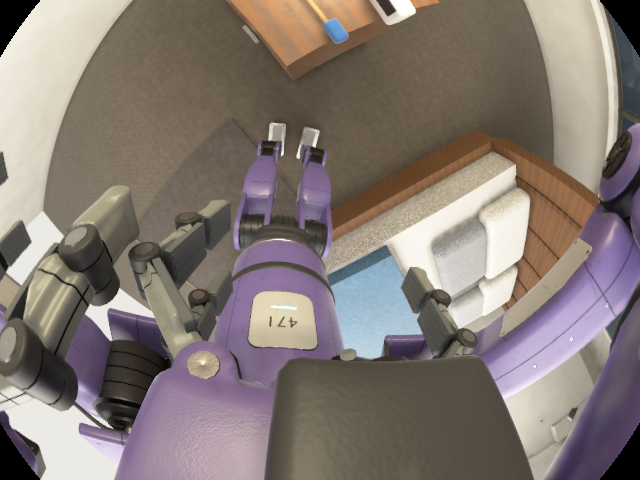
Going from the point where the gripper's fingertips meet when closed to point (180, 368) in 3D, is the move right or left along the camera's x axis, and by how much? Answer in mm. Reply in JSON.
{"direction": "left", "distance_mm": 31}

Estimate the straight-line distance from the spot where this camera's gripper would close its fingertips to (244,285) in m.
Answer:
0.229

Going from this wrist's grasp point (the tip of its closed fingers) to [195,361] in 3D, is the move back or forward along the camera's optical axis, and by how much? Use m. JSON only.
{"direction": "back", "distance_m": 0.115}

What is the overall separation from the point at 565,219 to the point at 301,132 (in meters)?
1.588

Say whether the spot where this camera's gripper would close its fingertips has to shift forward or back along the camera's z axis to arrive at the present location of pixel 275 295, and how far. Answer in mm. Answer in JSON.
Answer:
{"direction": "forward", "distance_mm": 156}

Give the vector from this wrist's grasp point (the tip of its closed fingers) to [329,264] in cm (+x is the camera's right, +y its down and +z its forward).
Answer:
(5.4, 12.4, 112.7)

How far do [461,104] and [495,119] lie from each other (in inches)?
15.53

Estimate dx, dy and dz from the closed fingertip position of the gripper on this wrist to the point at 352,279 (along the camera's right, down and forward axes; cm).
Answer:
(17.5, 19.6, 102.8)

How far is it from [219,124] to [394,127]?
1.106m

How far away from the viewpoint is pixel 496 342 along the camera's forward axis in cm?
14.7

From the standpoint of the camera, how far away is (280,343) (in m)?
0.242

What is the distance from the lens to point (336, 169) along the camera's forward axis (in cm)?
141.7

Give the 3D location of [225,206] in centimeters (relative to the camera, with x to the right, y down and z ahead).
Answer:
(-5.7, -2.0, 12.4)

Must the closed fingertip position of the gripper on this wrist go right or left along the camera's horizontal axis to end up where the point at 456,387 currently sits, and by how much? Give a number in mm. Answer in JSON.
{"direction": "right", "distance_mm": 17}

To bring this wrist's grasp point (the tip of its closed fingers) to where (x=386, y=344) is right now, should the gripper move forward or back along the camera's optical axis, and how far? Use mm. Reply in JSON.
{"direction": "forward", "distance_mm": 132}

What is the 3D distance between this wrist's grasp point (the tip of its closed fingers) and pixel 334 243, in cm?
123.2

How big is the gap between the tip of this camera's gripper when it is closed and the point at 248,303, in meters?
0.194

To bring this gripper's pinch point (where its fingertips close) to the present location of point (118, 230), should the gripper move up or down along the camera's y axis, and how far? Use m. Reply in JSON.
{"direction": "up", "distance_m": 0.021}

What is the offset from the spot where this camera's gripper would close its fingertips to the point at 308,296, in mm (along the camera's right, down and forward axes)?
(-18, 69, 179)

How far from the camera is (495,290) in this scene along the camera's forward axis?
1418mm
